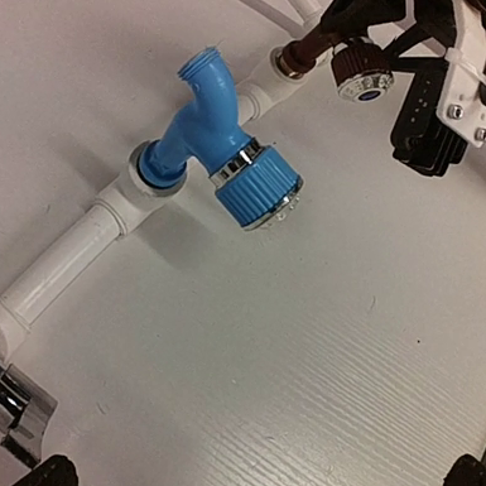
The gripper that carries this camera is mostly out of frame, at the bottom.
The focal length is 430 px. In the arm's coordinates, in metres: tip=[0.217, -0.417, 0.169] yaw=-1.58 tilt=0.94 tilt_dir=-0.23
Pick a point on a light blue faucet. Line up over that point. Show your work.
Light blue faucet: at (255, 183)
Going straight down, the gripper lands at: (187, 469)
Offset right in the image ≈ 0.009 m
Offset up in the image ≈ 0.123 m
Image right, in the arm's axes = (cos(yaw), sin(yaw)) = (cos(-1.58), sin(-1.58)) = (-0.009, -1.000)
Image up, in the arm's axes = (-sin(yaw), cos(yaw)) = (1.000, -0.009)
Move = offset right × image right + offset up × image up = 0.009 × (-0.009, -1.000) + 0.123 × (1.000, -0.009) = (0.123, -0.010) m
Goal = tip + move = (0.217, -0.417) + (0.123, -0.010) = (0.340, -0.427) m
Distance to move = √(0.123² + (-0.010)²) = 0.123 m
Lined up before the move (within 0.02 m)? 0.123 ≥ 0.02, so no
